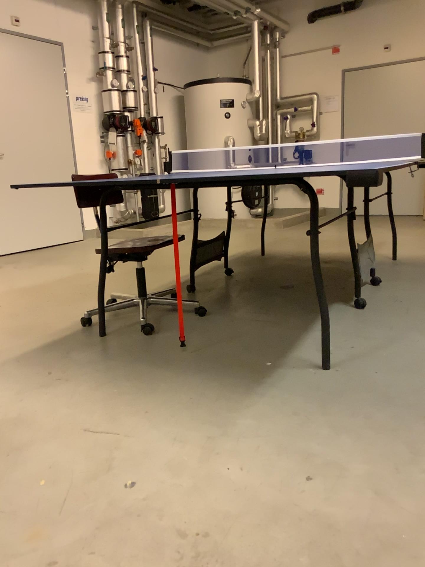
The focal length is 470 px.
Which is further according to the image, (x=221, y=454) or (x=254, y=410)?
(x=254, y=410)

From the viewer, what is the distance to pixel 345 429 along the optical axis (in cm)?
139

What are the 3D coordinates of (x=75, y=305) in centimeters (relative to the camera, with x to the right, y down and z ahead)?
(-84, 17, 288)

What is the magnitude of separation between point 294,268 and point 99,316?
1.77 meters

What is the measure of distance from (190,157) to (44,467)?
2349 mm

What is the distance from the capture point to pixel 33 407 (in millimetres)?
1621

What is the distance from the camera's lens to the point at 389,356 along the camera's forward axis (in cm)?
188

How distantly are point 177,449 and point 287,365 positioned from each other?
2.23 ft

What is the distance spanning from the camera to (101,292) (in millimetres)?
2297

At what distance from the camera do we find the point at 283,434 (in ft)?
4.53

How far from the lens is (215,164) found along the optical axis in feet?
9.98

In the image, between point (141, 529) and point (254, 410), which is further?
point (254, 410)

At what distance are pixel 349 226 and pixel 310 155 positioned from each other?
0.45 meters

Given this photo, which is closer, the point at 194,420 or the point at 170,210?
the point at 194,420

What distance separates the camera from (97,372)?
74.4 inches

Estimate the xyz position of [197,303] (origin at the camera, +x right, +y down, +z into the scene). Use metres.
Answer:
(-0.09, 0.15, 2.75)

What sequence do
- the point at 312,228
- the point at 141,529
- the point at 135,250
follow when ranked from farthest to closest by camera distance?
1. the point at 135,250
2. the point at 312,228
3. the point at 141,529

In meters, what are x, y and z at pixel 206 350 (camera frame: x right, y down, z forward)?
(-0.03, 0.32, 2.07)

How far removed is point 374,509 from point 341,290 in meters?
1.94

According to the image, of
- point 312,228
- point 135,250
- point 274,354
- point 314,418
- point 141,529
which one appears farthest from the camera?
point 135,250

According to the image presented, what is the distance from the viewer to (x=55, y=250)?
4969 millimetres

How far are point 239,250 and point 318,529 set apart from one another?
11.0 ft

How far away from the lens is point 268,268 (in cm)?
361
